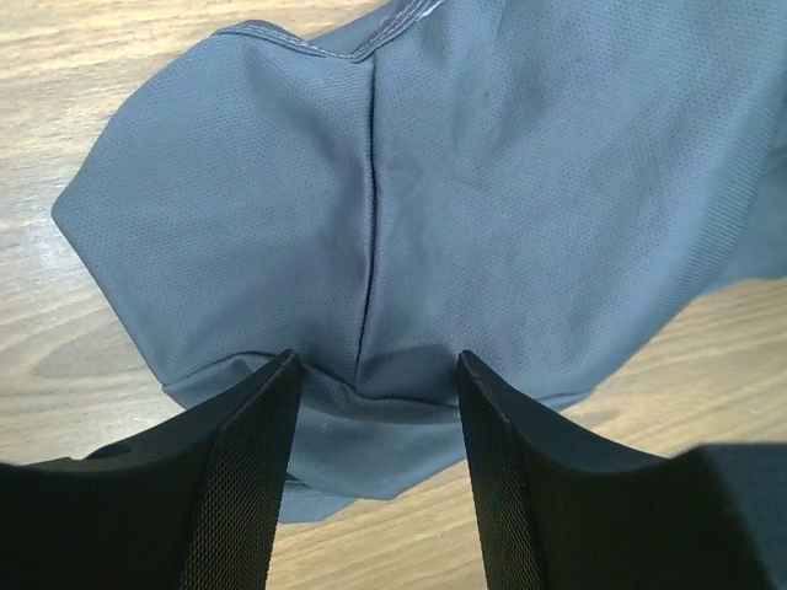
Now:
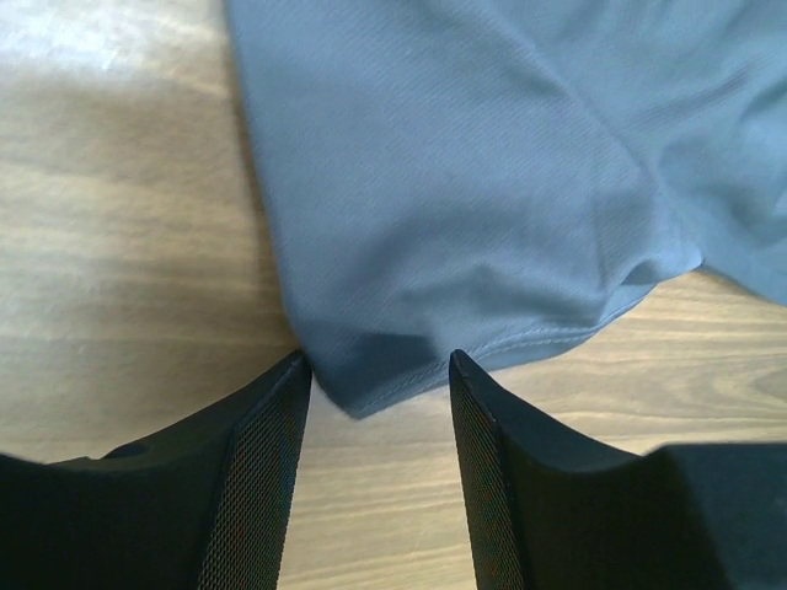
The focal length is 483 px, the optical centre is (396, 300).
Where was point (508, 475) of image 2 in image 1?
on the gripper
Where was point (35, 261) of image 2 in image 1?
out of view
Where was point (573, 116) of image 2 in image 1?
hidden
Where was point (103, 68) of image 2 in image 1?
out of view
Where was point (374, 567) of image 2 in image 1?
out of view
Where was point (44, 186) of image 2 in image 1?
out of view
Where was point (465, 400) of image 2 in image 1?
on the gripper
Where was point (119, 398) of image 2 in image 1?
out of view
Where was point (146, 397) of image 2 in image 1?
out of view
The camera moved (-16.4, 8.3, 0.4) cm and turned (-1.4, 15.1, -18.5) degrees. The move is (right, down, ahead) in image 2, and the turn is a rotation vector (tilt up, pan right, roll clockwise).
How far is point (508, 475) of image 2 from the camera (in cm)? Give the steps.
Same point in image 1: it moves with the camera, so can't triangulate
Depth by eye ≈ 6.8 cm
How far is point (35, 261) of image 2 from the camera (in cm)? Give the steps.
Same point in image 1: out of view, so can't triangulate
Depth by eye ≈ 11.6 cm
